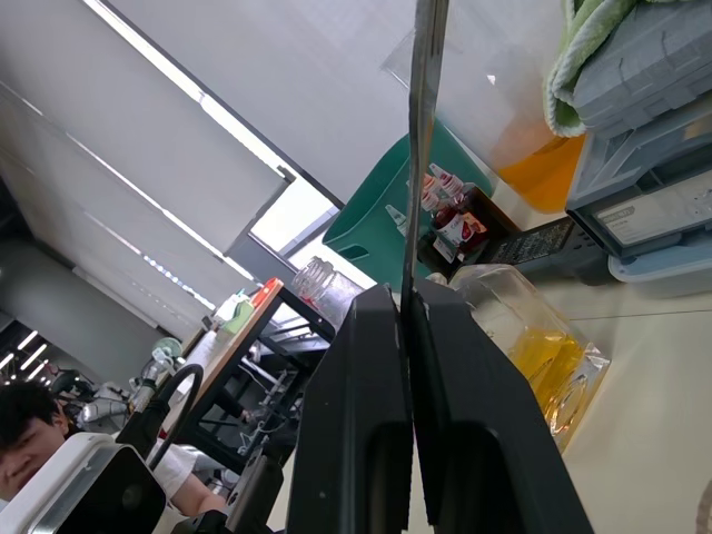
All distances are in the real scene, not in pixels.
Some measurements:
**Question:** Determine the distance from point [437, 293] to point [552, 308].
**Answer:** 0.247m

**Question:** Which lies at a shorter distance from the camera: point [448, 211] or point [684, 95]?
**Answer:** point [684, 95]

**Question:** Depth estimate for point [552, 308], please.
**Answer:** 0.297m

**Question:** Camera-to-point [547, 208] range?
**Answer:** 0.511m

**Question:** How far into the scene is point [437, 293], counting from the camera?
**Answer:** 0.082m

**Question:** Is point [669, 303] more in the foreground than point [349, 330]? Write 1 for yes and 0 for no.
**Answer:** 0

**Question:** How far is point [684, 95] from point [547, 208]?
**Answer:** 0.244m

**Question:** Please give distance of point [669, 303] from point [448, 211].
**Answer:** 0.271m

